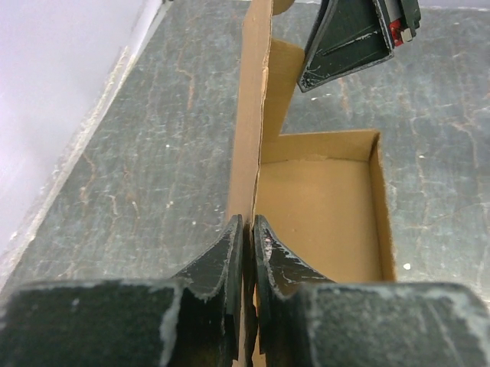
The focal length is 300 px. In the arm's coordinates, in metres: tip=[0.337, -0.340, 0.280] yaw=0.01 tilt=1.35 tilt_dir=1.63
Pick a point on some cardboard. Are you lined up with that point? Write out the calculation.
Cardboard: pixel (315, 185)
Going straight down, the gripper lands at: (290, 288)
Gap right in the picture: about 0.046 m
Gap up in the picture: about 0.135 m
Picture right, in the arm's axes = (cos(yaw), sin(yaw)) = (cos(0.01), sin(0.01)) = (1.000, 0.010)
Picture up, in the arm's axes = (-sin(yaw), cos(yaw)) = (-0.010, 1.000)
Move = gap right * picture right + gap up * picture up = 0.046 * (1.000, 0.010) + 0.135 * (-0.010, 1.000) = (0.045, 0.135) m
Target = tip + move = (0.337, -0.340) + (0.045, 0.135) = (0.382, -0.205) m
Distance to move = sqrt(0.045^2 + 0.135^2) = 0.142 m
Lined up (within 0.02 m)? 0.142 >= 0.02, so no
